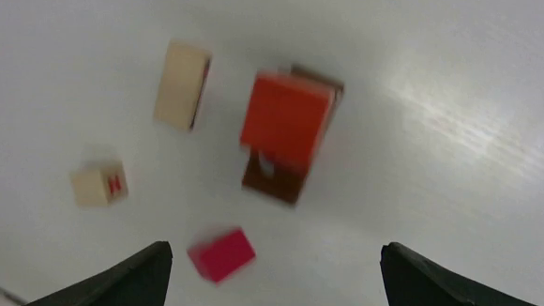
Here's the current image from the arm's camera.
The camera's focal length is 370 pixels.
true width of the pale wood block seen at (x=187, y=63)	3.0 cm
farther from camera (the pale wood block seen at (x=187, y=63) vs the orange block seen at (x=289, y=106))	the pale wood block
closer: the brown block seen at (x=282, y=183) or the magenta block seen at (x=218, y=258)	the brown block
